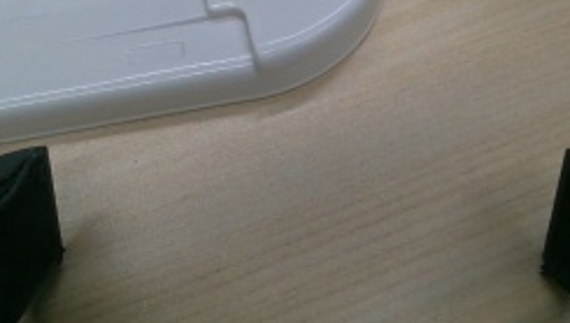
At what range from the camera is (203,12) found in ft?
0.357

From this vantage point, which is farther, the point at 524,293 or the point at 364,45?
the point at 364,45

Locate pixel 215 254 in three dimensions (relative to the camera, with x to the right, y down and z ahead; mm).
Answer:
(-14, 18, 100)

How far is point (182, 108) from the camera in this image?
0.109 m

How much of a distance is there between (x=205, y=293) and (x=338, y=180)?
0.035 metres

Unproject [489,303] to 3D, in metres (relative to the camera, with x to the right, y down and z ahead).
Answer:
(0.039, 0.027, 0.099)

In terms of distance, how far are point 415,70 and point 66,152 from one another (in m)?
0.081

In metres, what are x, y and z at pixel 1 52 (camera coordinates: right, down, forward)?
(-0.061, -0.024, 0.105)

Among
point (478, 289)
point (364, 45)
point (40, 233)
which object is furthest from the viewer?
point (364, 45)

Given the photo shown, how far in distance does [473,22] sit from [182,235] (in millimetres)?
86

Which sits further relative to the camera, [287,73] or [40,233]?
[287,73]

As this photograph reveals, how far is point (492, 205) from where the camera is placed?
0.349ft

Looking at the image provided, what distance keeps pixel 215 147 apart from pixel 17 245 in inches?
1.82

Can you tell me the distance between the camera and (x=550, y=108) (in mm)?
116

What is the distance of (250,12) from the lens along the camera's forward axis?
4.25 inches

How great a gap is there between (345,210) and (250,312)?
0.028 m

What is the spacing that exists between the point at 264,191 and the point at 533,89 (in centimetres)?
6.7

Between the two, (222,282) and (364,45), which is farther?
(364,45)

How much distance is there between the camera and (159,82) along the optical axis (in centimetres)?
10.4

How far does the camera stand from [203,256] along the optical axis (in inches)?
3.92

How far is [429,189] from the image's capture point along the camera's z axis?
0.352 ft

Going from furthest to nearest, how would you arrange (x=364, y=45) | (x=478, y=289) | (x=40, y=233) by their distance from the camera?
(x=364, y=45), (x=478, y=289), (x=40, y=233)

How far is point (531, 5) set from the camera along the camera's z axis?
0.419 ft
